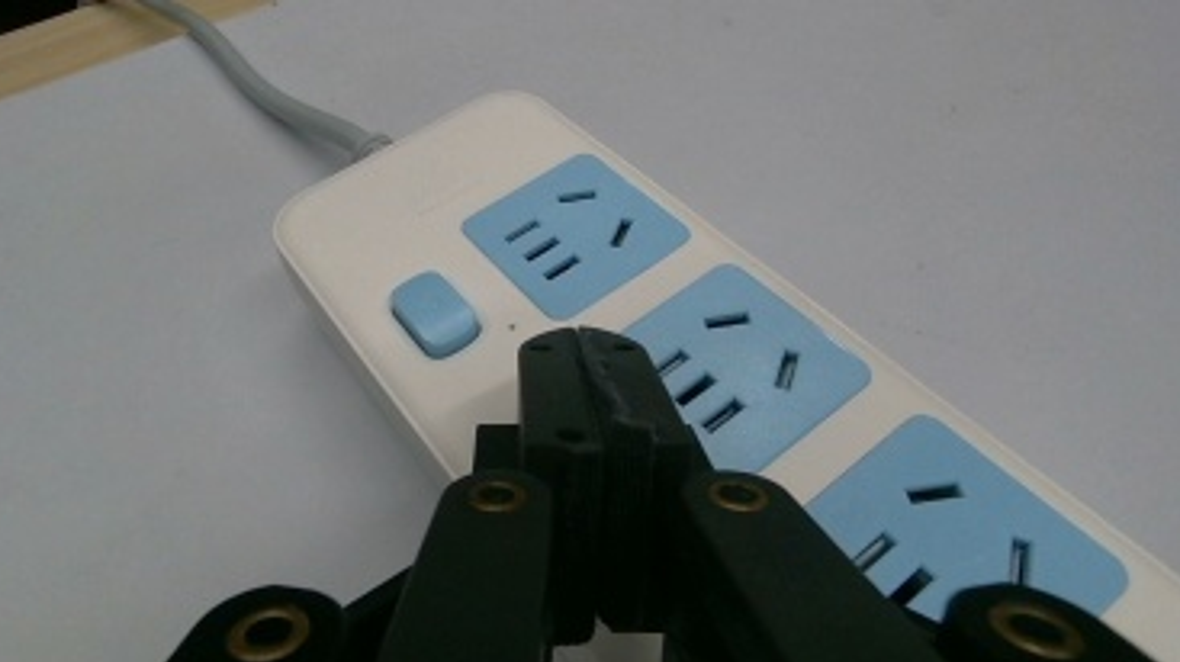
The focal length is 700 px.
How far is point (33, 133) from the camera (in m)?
0.221
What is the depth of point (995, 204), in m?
0.168
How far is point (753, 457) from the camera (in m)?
0.107
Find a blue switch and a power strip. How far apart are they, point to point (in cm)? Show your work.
Blue switch: at (435, 310), depth: about 12.7 cm
Power strip: at (744, 371), depth: about 11.5 cm
Offset in the image plane: about 5.4 cm
Depth offset = 12.7 - 11.5 = 1.2 cm
Distance = sqrt(offset in the image plane^2 + depth offset^2) = sqrt(5.4^2 + 1.2^2) = 5.5 cm
